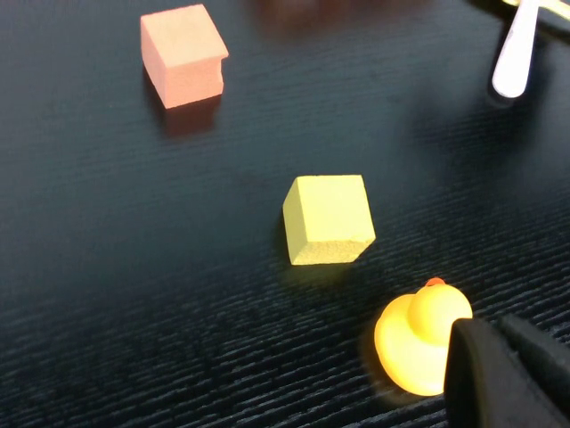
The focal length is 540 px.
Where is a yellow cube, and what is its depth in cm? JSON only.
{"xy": [329, 227], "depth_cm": 26.7}
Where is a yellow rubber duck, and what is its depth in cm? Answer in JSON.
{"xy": [412, 332], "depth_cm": 26.2}
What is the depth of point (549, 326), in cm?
31.4
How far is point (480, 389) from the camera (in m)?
0.084
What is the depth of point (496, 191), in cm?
34.9
